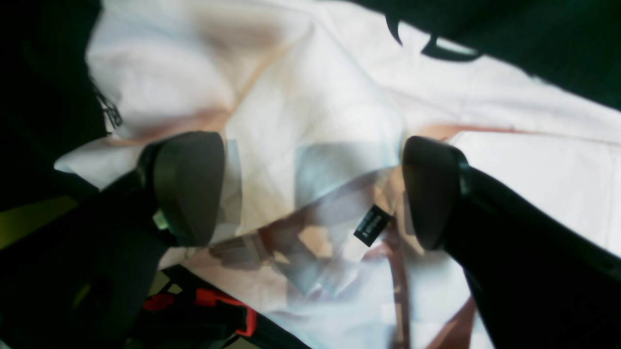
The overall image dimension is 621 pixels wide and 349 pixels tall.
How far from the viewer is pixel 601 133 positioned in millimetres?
122

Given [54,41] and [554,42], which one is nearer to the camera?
[554,42]

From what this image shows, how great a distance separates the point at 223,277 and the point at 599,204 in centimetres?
22.3

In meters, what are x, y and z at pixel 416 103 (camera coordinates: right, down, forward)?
(0.055, -0.038, 0.139)

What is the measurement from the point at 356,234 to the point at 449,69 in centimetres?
9.9

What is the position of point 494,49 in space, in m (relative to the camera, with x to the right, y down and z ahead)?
(0.087, -0.060, 0.126)

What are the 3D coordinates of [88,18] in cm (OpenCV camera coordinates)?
(-17.5, -12.3, 20.6)

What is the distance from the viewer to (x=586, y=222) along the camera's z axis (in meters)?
0.13

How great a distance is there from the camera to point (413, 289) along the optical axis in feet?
0.50

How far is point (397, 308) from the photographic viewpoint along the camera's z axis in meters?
0.16

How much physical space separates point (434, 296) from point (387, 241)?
0.128 feet

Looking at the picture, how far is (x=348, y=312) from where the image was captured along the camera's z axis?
17.2cm

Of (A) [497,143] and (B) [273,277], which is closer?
(A) [497,143]

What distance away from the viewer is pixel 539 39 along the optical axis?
0.394ft

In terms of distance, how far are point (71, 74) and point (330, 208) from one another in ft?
0.83

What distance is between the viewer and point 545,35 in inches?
4.69

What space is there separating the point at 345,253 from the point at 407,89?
9.7 centimetres

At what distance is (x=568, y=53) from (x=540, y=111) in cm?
2.7

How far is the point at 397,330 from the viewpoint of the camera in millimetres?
165

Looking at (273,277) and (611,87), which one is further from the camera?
(273,277)

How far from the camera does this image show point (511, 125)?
13.0 cm
